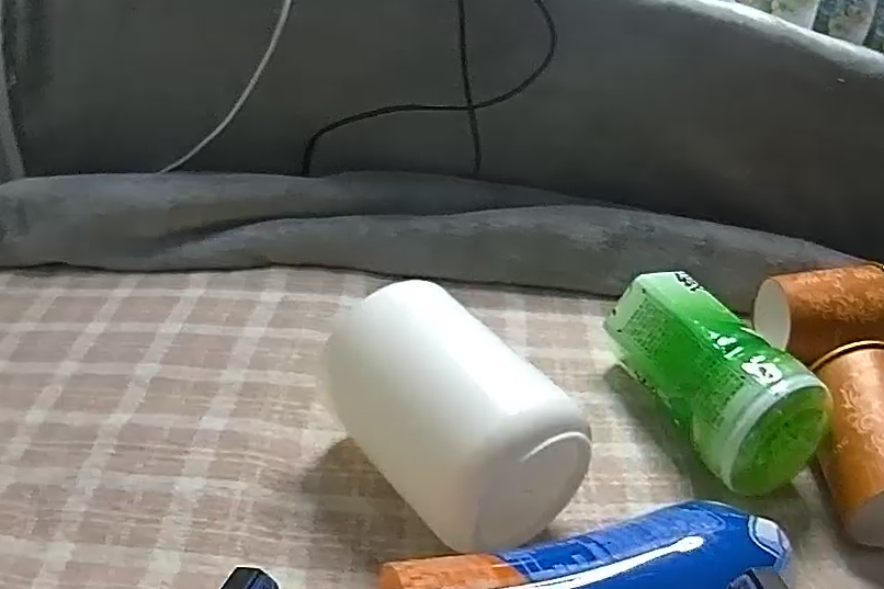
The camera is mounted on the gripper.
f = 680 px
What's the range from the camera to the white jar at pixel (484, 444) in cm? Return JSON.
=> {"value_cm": 22.1}
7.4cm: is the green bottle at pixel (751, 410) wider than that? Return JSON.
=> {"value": false}
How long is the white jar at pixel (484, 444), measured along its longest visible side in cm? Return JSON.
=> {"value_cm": 11.3}
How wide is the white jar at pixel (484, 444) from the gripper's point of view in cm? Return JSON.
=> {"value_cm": 6.5}
